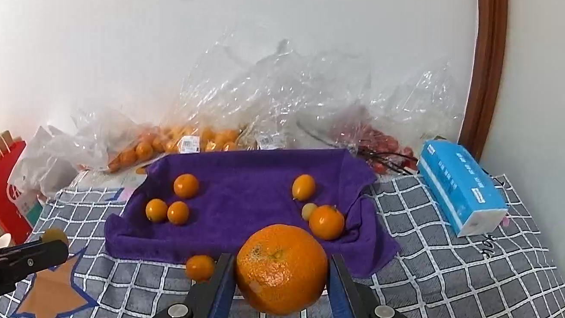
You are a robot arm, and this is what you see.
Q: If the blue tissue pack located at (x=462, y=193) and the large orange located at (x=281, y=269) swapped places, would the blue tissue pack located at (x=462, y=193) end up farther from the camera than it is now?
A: no
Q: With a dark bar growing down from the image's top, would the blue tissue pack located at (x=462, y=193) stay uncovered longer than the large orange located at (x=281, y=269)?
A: no
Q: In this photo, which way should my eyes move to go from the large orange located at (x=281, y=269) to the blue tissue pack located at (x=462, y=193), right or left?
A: right
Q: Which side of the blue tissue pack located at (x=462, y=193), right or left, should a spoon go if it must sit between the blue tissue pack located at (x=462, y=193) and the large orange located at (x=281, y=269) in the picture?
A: left
